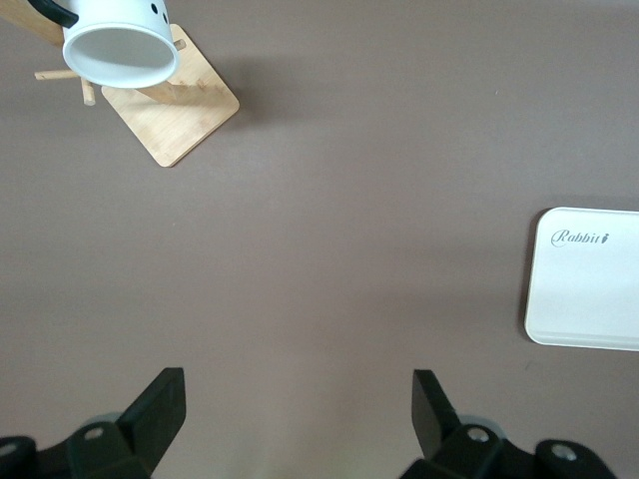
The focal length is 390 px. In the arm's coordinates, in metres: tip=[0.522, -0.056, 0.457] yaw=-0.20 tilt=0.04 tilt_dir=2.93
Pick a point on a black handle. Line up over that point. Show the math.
Black handle: pixel (63, 17)
Going straight down, the gripper lands at: (328, 257)
Error right in the picture ≈ -0.190 m
Error up in the picture ≈ 0.226 m
Picture right, in the arm's axes = (cos(yaw), sin(yaw)) = (cos(-0.20), sin(-0.20)) = (0.980, -0.199)
Picture up, in the arm's axes = (-sin(yaw), cos(yaw)) = (0.199, 0.980)
Move = error right · picture right + error up · picture up = -0.190 · (0.980, -0.199) + 0.226 · (0.199, 0.980) = (-0.141, 0.259) m
New position = tip + move = (0.522, -0.056) + (-0.141, 0.259) = (0.381, 0.203) m
Distance to move = √((-0.141)² + 0.259²) = 0.295 m
Lined up before moving (within 0.02 m)? 0.295 ≥ 0.02, so no
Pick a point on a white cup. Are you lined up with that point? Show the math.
White cup: pixel (118, 40)
Going straight down, the gripper lands at: (328, 257)
Error right in the picture ≈ -0.168 m
Error up in the picture ≈ 0.223 m
Picture right, in the arm's axes = (cos(yaw), sin(yaw)) = (cos(-0.20), sin(-0.20)) = (0.980, -0.199)
Picture up, in the arm's axes = (-sin(yaw), cos(yaw)) = (0.199, 0.980)
Move = error right · picture right + error up · picture up = -0.168 · (0.980, -0.199) + 0.223 · (0.199, 0.980) = (-0.120, 0.252) m
New position = tip + move = (0.522, -0.056) + (-0.120, 0.252) = (0.402, 0.196) m
Distance to move = √((-0.120)² + 0.252²) = 0.279 m
Lined up (within 0.02 m)? 0.279 ≥ 0.02, so no
